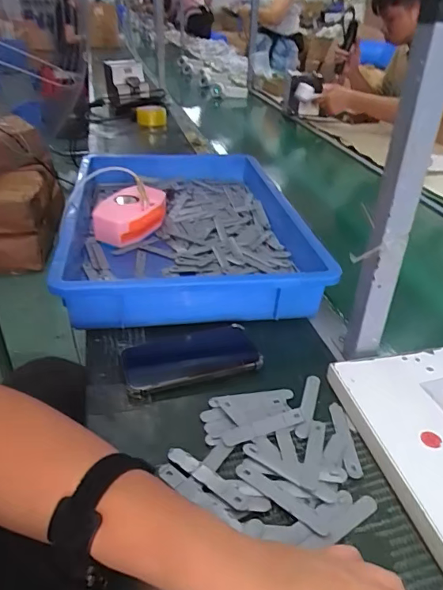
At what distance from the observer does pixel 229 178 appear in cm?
103.1

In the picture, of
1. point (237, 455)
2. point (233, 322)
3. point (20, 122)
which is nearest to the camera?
point (237, 455)

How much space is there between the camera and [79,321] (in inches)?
22.97

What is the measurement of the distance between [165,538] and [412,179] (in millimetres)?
377

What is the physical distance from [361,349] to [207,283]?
20.2cm

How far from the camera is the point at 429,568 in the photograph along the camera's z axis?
1.208ft

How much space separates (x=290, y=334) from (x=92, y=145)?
3.513 feet

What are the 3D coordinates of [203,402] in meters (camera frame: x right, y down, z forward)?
(-0.020, 0.118, 0.507)

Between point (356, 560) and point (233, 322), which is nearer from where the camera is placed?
point (356, 560)

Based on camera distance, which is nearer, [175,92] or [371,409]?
[371,409]

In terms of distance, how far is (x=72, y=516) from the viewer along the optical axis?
1.038ft

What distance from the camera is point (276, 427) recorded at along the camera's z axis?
0.471 m

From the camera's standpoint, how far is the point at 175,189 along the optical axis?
38.39 inches

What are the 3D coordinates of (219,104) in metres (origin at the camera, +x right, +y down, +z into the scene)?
(-0.009, -0.874, 2.111)

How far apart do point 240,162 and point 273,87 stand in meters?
1.293

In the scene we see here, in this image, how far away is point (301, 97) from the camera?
5.383 ft

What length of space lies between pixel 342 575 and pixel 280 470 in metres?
0.139

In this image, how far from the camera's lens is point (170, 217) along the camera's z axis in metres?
0.883

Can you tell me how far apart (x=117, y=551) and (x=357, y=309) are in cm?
36.0

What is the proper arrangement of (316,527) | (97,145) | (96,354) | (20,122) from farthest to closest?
(20,122), (97,145), (96,354), (316,527)

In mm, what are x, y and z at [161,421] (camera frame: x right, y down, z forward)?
(-63, 134, 488)

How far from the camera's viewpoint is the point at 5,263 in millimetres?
2051
